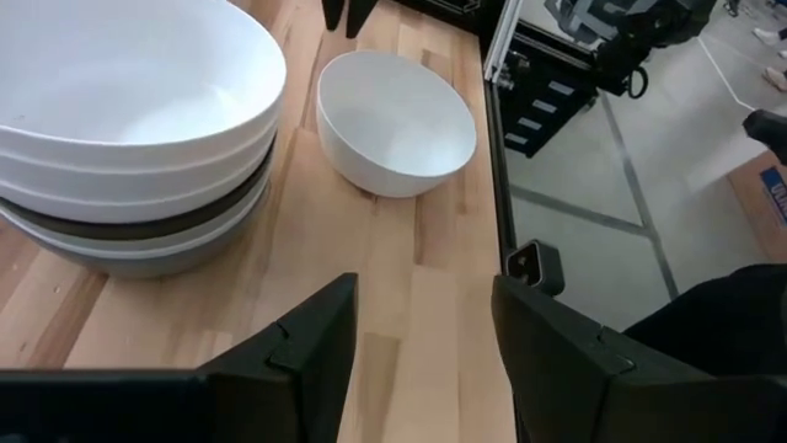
Query: Q: how far are the fingertips from the top white bowl at (143,79), in metres? Format: JSON
Result: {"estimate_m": 0.253}
